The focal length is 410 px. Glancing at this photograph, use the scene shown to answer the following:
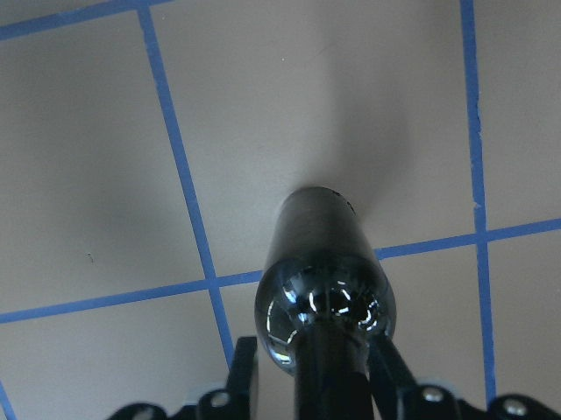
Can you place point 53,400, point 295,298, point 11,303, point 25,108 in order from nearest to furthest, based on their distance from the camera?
point 295,298
point 25,108
point 11,303
point 53,400

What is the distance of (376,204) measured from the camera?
1.132ft

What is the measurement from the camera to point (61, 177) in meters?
0.346

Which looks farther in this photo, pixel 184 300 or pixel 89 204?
pixel 184 300

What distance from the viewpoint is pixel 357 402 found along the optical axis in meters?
0.123

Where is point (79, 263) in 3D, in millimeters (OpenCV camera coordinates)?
(-187, 51, 367)

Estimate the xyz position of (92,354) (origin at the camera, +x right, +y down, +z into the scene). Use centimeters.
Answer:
(-18.8, 14.4, 39.2)

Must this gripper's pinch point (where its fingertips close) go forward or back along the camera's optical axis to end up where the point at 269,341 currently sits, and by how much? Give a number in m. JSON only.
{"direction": "forward", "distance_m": 0.027}

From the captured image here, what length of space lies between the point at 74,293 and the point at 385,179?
0.983ft

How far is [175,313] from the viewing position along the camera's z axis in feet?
1.240

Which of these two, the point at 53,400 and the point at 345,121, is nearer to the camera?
the point at 345,121

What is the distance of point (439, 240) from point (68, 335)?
0.356m

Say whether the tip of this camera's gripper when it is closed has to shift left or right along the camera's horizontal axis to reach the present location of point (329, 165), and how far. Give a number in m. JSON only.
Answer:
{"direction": "right", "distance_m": 0.025}

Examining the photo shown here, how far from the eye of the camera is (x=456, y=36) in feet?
1.011

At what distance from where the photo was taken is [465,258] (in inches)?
14.04

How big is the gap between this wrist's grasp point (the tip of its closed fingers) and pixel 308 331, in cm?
1.1

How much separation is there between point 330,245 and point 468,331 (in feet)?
0.818

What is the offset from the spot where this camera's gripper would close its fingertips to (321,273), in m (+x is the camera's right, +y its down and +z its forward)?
(0.005, -0.030, 0.023)

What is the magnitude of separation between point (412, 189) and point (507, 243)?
0.099m

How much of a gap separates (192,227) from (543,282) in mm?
317

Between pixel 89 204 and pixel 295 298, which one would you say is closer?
pixel 295 298

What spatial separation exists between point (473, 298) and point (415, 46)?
226 millimetres

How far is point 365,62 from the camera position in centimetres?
31.5

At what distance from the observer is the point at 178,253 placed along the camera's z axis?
1.186 feet

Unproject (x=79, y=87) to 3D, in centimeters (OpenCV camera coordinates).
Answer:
(-16.6, -9.7, 32.5)

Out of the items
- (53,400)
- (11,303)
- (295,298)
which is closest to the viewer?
(295,298)

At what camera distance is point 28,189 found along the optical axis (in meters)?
0.349
